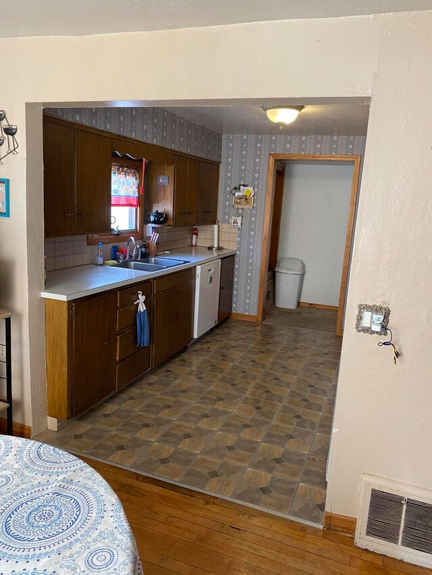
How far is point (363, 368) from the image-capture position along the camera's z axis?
6.67 ft

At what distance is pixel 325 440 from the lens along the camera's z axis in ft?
9.89

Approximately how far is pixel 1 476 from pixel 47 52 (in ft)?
6.90

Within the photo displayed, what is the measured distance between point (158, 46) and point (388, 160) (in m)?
1.19

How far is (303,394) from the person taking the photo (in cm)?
371

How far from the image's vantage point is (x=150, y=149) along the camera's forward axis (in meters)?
4.14

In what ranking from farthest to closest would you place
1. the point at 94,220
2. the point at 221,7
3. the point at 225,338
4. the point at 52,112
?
the point at 225,338, the point at 94,220, the point at 52,112, the point at 221,7

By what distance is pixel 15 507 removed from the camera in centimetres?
118

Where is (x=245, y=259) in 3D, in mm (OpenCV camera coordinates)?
(383, -361, 5738)

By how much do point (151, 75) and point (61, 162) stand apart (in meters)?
1.16

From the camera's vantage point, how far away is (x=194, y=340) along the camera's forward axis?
15.4 ft

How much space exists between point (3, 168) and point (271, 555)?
2464mm

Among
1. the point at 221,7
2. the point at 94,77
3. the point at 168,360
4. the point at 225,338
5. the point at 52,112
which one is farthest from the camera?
the point at 225,338

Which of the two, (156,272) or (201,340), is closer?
(156,272)

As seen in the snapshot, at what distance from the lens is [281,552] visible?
2021 mm

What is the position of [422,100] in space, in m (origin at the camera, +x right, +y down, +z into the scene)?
(0.83, -0.75, 1.76)

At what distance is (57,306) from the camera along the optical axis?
2729mm

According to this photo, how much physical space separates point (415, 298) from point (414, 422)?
1.89ft

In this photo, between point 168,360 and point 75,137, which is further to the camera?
point 168,360

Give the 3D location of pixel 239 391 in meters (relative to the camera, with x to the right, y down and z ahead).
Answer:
(0.20, 0.87, 3.68)

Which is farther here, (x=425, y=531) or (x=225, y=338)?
(x=225, y=338)

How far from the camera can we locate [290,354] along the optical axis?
464cm

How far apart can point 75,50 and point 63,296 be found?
1.35 metres
